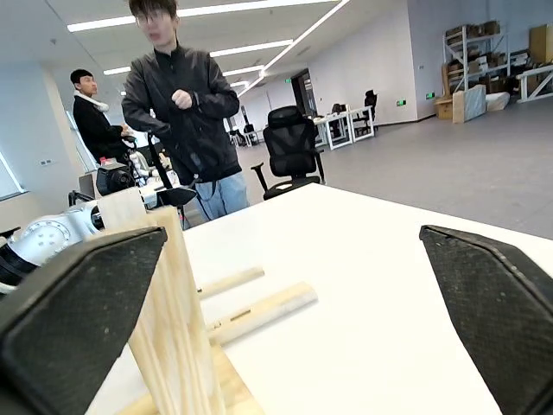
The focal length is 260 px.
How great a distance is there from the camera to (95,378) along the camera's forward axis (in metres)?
0.06

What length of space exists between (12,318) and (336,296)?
38.6 cm

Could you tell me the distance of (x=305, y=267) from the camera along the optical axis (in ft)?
1.62

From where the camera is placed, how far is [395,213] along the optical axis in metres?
0.60

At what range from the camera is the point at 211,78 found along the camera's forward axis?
1.19 meters

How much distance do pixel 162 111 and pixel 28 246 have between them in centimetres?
98.7

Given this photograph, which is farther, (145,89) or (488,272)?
(145,89)

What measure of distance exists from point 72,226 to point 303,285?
341 mm

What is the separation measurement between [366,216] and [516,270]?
58.2 cm

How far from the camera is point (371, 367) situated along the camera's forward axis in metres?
0.28

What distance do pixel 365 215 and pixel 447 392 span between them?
16.83 inches

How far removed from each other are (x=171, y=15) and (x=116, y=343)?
1.38 m

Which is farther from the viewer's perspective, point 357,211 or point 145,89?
point 145,89

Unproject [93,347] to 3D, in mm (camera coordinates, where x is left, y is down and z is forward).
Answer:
(47, 31, 63)

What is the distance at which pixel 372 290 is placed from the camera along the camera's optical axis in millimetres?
390

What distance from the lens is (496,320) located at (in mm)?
63

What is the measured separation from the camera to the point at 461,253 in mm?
75

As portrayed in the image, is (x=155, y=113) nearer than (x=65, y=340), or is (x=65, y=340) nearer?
(x=65, y=340)

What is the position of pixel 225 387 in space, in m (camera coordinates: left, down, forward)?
(0.068, 0.184, 0.288)

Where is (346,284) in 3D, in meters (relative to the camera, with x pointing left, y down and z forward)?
(-0.093, 0.104, 0.416)

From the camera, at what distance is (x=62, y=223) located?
0.36 meters

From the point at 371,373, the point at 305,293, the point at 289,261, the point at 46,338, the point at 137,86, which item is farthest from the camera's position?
the point at 137,86

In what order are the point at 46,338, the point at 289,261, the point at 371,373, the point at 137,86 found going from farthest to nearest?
the point at 137,86 > the point at 289,261 > the point at 371,373 > the point at 46,338
